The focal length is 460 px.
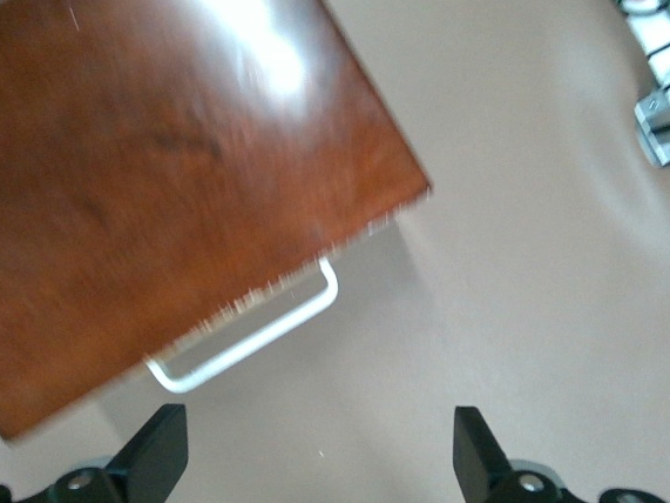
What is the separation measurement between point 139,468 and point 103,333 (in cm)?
21.9

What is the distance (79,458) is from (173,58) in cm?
45.8

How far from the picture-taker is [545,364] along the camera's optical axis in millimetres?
536

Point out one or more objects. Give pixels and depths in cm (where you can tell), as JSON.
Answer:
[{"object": "box", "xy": [169, 170], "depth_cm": 30.9}, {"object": "handle", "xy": [245, 341]}]

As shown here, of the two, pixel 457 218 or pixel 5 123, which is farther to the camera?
pixel 457 218

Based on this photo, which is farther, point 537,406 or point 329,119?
point 537,406

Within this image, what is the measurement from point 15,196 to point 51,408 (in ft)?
0.472

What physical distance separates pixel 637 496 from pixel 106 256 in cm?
31.1

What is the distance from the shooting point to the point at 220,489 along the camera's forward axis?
0.525 meters

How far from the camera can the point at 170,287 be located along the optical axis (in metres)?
0.311

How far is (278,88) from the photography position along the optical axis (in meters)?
0.310

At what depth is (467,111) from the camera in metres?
0.527

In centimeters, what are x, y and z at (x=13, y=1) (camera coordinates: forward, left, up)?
(30.4, 20.9, 16.3)

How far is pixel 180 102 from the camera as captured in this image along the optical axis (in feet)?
1.012

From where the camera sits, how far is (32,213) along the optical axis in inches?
12.10

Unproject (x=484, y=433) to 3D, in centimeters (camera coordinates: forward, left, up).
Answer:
(12.7, -4.2, -5.2)

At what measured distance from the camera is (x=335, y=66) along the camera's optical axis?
31.1cm

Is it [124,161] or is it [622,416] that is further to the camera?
[622,416]
